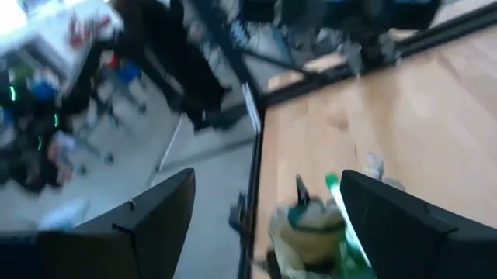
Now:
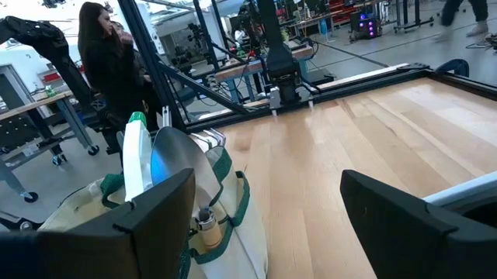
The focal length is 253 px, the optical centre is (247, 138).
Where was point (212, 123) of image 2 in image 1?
[290, 94]
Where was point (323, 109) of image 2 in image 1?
[415, 67]
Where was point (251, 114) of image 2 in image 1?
[332, 80]
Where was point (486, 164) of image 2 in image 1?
out of view
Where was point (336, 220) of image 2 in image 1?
[480, 211]
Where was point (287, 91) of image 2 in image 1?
[371, 51]
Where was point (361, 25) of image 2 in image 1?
out of view
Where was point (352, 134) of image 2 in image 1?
[465, 103]
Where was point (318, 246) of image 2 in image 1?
hidden
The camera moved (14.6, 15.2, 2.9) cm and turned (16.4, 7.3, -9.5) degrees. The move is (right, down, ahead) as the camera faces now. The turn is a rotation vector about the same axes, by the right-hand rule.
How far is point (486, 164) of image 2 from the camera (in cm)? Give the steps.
Same point in image 1: out of view, so can't triangulate
Depth ≈ 32.5 cm
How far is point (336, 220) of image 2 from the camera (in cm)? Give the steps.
Same point in image 1: (480, 211)
Lens distortion: small
Corrected for the turn = (480, 211) rotated by (-16.4, -7.3, 9.5) degrees = (434, 325)
Shift in y = 325 - 220 = 105 px
Pixels from centre = 325 - 138 = 187 px
Depth = (focal length × move down - pixels from centre × move ahead) / shift = (253 × 15.2 - 187 × 2.9) / 105 = (3845.6 - 542.3) / 105 = 3303.3 / 105 = 31.5 cm
